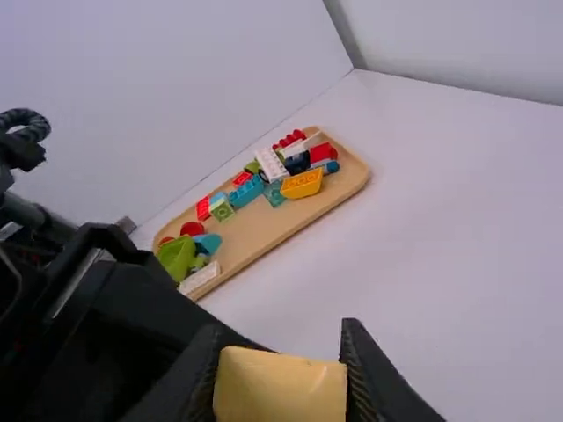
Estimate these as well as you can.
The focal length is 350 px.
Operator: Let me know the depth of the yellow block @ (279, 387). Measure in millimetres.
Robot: Roughly 81 mm.
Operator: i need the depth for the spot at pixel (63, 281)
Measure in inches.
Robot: Roughly 4.6 in.
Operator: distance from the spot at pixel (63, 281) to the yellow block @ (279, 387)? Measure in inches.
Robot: Roughly 3.3 in.
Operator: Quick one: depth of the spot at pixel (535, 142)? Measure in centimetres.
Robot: Roughly 34.9 cm.
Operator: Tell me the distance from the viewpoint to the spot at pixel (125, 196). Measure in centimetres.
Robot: Roughly 77.5 cm.
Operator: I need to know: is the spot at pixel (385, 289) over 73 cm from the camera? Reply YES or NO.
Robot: NO.
